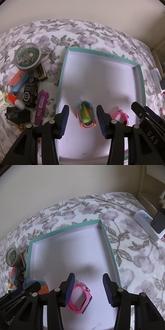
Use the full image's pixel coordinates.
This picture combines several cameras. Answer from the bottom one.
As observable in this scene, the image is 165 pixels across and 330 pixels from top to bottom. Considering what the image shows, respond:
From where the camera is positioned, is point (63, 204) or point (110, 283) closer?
point (110, 283)

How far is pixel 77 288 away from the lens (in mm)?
156

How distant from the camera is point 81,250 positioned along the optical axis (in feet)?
0.64

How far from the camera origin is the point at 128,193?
28.7 centimetres

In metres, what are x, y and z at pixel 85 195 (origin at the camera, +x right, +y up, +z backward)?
(0.010, 0.258, -0.327)

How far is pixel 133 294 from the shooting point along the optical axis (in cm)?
6.0

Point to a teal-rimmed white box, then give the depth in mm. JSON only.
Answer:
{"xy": [110, 247], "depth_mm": 159}

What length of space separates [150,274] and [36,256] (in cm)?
33.2

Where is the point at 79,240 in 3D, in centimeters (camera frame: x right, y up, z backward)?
(-0.9, 2.0, -21.1)

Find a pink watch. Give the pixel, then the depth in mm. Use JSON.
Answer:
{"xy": [81, 298], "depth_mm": 144}

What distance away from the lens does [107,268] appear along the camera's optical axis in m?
0.16

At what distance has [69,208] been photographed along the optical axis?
29.5 centimetres

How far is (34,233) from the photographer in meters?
0.28

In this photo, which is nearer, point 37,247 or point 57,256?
point 57,256

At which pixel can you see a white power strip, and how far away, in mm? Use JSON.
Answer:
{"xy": [148, 224], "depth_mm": 161}

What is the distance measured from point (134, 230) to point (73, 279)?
0.697 ft

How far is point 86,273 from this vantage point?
6.61 inches

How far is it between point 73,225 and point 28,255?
0.16 m

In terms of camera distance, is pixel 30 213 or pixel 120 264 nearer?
pixel 120 264

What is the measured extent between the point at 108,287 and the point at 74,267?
114 mm

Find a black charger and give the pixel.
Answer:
[160, 222]
